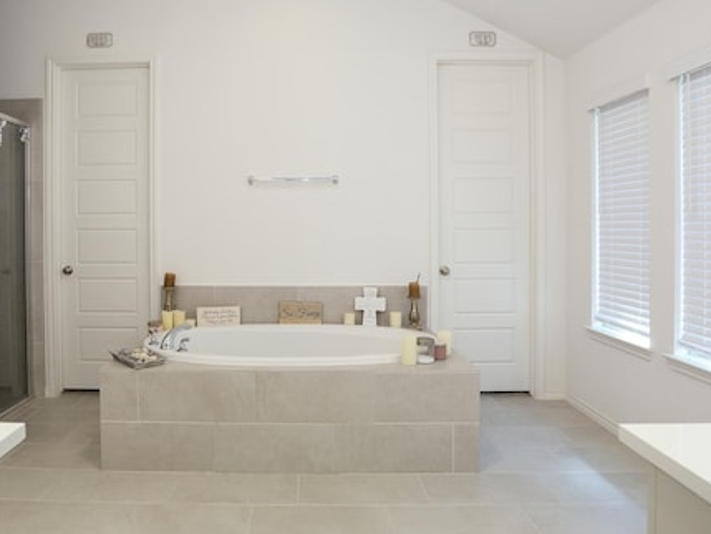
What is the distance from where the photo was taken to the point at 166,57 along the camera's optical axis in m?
3.47

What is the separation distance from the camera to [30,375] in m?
3.51

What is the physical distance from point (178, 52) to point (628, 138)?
2797 millimetres

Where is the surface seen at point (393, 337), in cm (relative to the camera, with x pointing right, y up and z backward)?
(22, -43, -337)

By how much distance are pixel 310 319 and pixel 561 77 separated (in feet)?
7.67

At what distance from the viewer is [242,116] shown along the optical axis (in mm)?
3531

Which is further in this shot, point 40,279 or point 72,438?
point 40,279

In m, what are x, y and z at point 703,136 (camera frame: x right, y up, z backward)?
(1.55, 0.59, -2.60)

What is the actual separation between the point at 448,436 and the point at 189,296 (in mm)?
1877

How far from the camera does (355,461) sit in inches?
102

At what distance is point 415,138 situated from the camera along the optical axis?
366 cm

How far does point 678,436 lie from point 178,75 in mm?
3381

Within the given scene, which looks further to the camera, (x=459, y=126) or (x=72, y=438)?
(x=459, y=126)

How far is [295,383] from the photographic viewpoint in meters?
2.55

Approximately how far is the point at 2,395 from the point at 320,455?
2123mm

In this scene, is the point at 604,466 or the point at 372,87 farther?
the point at 372,87

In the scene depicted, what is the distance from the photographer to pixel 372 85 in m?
3.61

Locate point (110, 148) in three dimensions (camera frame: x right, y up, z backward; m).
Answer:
(-1.69, 0.81, -3.54)

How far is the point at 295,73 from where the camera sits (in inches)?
140

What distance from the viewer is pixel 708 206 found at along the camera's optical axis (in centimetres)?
258

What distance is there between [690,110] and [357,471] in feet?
7.49
